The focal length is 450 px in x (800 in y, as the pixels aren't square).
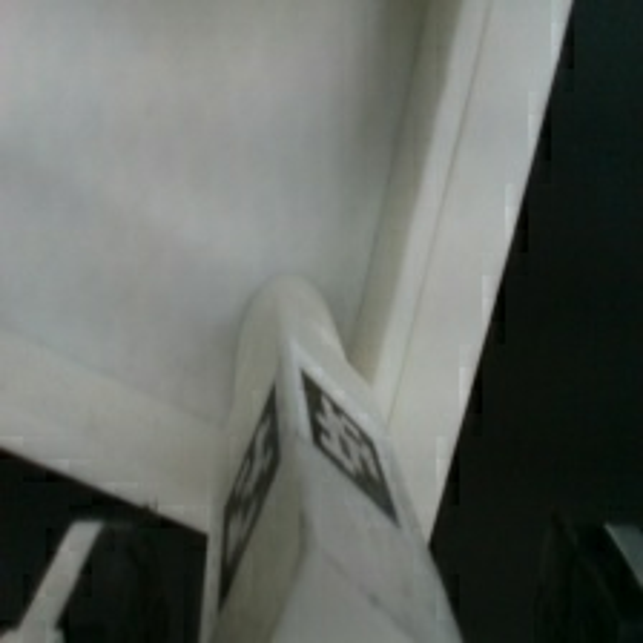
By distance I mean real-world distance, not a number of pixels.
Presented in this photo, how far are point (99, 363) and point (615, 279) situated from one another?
175mm

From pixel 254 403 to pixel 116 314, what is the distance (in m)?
0.059

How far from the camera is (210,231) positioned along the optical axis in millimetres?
138

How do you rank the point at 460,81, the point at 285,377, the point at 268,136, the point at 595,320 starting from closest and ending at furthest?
the point at 285,377
the point at 460,81
the point at 268,136
the point at 595,320

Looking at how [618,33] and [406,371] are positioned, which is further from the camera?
[618,33]

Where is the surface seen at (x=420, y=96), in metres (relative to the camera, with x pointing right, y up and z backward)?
(0.027, 0.035, -0.129)

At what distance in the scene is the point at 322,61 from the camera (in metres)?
0.134

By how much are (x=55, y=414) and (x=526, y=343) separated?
148mm

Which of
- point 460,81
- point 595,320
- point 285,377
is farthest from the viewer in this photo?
point 595,320

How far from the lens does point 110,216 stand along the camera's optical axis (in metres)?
0.133

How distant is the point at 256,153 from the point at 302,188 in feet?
0.049

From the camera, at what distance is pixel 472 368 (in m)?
0.127

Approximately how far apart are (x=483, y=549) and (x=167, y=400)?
0.120 m

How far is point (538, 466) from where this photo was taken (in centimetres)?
17.2

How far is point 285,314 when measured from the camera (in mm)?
115

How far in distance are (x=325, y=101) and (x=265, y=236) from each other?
29mm

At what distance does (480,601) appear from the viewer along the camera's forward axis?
0.590 ft

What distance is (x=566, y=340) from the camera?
0.536ft

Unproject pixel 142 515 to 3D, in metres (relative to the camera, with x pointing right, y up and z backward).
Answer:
(-0.061, -0.037, -0.152)

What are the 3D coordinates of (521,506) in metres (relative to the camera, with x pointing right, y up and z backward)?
(0.075, -0.041, -0.174)

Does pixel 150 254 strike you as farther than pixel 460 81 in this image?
Yes

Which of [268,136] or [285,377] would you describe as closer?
[285,377]

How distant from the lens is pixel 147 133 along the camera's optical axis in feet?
0.427
